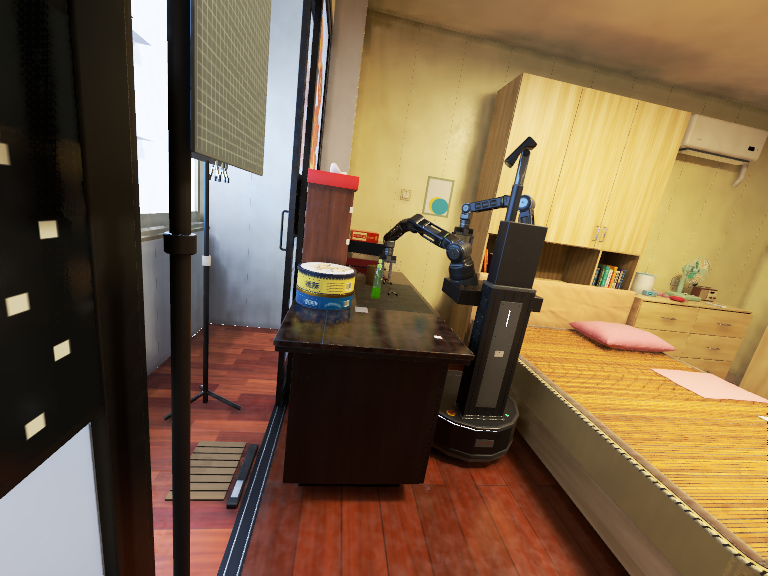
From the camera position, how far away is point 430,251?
295.1cm

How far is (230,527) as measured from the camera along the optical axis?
1167 mm

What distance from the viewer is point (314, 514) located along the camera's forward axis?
1.26 metres

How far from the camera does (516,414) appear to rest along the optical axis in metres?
1.72

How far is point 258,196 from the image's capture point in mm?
2635

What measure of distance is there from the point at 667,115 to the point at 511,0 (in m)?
1.58

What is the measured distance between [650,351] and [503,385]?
66.72 inches

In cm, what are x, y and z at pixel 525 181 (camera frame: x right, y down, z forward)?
(113.2, -85.2, 248.6)

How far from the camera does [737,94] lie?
281.7 centimetres

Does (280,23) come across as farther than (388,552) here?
Yes

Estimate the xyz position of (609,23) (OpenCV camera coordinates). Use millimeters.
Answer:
(1566, -1836, 2157)

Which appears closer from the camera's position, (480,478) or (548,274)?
(480,478)

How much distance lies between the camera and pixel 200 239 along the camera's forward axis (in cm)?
251.6

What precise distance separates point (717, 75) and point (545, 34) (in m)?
1.55

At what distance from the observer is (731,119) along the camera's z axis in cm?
299.7

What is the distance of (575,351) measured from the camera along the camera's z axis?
224.3 centimetres

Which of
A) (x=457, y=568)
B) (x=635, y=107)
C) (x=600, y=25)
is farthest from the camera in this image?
(x=635, y=107)

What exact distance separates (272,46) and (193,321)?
2.25 meters

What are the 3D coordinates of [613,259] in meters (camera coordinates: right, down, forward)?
(2.261, -0.281, 3.061)

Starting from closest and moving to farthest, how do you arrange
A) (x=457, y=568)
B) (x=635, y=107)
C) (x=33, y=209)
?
1. (x=33, y=209)
2. (x=457, y=568)
3. (x=635, y=107)

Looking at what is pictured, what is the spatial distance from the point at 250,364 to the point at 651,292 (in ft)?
12.06

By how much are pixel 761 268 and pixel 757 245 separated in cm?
27.1

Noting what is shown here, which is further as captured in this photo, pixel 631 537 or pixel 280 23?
pixel 280 23
